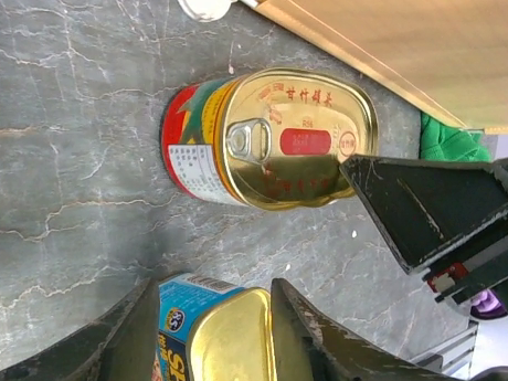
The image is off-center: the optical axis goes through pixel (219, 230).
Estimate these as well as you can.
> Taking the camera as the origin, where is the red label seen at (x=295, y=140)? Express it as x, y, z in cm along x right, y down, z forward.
(3.8, -4.6, 21.9)
